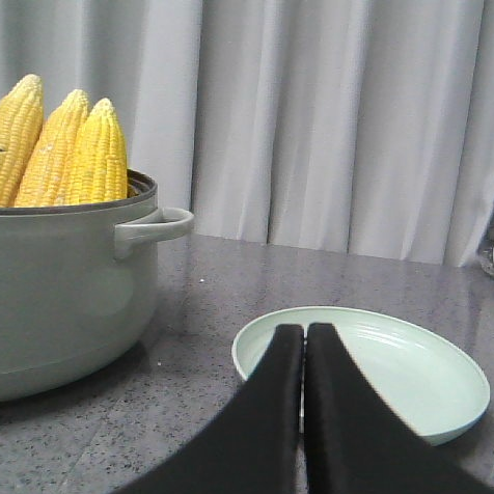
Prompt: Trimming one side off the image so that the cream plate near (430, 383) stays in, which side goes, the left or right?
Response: left

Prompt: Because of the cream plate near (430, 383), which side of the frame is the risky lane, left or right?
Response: right

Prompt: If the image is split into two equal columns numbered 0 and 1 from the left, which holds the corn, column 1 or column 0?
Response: column 0

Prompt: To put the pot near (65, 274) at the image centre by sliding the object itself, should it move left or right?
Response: right

